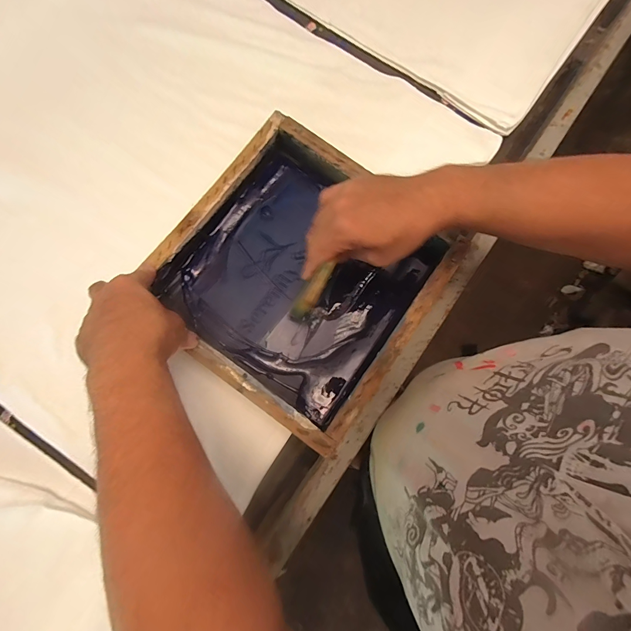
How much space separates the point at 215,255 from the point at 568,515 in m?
0.451

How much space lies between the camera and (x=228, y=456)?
1.380 ft

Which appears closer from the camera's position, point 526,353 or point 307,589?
point 526,353

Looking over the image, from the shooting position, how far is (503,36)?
0.565 meters

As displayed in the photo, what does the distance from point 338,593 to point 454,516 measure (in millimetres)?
1406

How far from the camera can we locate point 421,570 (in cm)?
26.8

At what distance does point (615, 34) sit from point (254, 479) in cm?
95.4

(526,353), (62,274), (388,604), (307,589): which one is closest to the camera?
(526,353)

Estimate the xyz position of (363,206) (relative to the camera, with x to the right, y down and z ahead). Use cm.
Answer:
(4.6, -10.3, 32.3)

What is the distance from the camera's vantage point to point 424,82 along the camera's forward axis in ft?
1.800

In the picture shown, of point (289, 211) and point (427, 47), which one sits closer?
point (289, 211)

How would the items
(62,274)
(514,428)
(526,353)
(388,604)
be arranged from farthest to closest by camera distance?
(62,274) → (388,604) → (526,353) → (514,428)

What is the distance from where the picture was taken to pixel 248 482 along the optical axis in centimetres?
40.4

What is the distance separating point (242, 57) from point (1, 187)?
40.8cm

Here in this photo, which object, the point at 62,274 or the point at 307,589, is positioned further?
the point at 307,589

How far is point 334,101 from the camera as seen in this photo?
1.729 ft

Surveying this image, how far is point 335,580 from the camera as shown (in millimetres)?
1341

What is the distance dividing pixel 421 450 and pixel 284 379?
0.194 m

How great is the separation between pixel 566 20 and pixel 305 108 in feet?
1.555

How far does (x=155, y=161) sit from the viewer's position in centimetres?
49.9

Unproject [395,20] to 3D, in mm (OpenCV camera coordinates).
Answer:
(131, -482, 555)

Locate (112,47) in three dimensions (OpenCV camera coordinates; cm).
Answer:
(-30.5, -40.2, 51.0)

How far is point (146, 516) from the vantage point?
0.680ft
